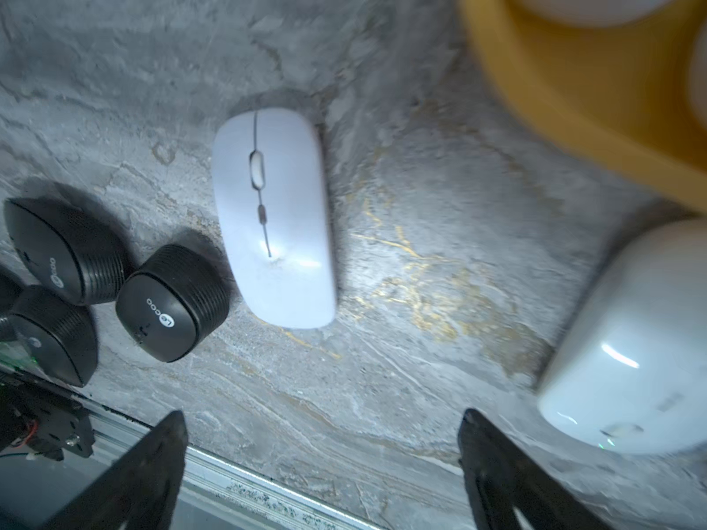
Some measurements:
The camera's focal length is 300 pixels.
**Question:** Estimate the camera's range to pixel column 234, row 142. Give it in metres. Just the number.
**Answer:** 0.130

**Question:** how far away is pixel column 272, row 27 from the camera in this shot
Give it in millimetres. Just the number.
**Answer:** 130

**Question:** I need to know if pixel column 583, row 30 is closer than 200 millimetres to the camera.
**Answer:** yep

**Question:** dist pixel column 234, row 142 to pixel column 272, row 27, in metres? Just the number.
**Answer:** 0.051

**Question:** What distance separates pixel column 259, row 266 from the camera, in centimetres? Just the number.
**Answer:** 15.5

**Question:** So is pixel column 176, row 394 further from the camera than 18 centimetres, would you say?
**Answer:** yep

